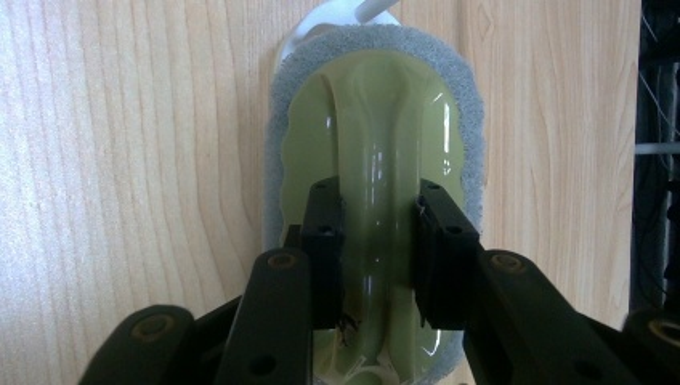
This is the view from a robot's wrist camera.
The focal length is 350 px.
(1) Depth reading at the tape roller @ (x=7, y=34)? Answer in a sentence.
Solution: No tape roller in view, so I can't say.
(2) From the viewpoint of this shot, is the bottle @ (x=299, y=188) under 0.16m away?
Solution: There isn't a bottle in this view.
